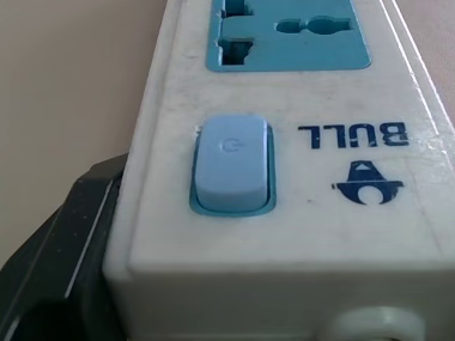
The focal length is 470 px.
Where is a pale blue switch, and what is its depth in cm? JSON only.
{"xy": [232, 146], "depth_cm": 7.3}
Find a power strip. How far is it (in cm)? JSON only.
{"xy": [304, 218], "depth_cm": 6.7}
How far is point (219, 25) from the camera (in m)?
0.106
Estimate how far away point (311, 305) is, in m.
0.067
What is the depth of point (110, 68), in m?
0.151
